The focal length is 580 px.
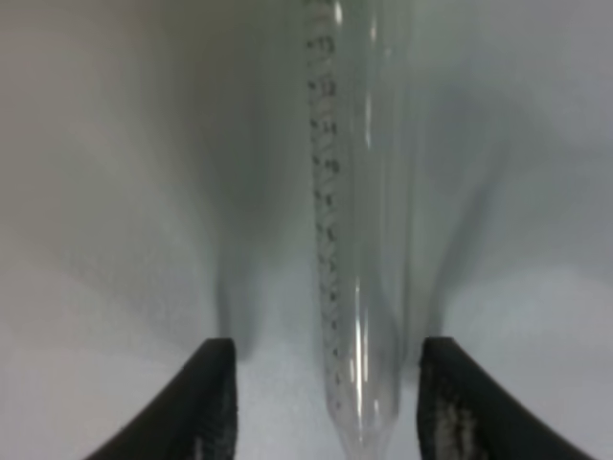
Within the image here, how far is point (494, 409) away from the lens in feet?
0.29

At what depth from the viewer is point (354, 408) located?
133 mm

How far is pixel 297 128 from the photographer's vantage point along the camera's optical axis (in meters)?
0.11

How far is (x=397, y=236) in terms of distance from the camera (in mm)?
117

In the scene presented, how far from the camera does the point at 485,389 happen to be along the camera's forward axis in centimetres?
9.4

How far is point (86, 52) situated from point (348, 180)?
5.3 cm

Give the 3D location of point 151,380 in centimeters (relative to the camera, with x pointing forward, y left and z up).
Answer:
(13.4, 3.6, -3.4)

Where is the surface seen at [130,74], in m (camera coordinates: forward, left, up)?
(0.107, 0.033, 0.029)

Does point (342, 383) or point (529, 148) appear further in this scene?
point (342, 383)

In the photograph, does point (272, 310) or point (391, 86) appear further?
point (272, 310)

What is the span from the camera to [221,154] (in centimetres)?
11.3

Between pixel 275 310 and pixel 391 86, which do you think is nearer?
pixel 391 86

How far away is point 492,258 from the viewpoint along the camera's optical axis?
11.9 centimetres

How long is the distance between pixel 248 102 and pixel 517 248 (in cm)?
6.1

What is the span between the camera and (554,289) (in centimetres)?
12.1

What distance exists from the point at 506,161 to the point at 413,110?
0.068 feet

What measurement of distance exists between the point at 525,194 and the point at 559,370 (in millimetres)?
43

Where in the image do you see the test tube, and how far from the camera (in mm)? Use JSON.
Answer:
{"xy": [356, 239], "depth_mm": 117}
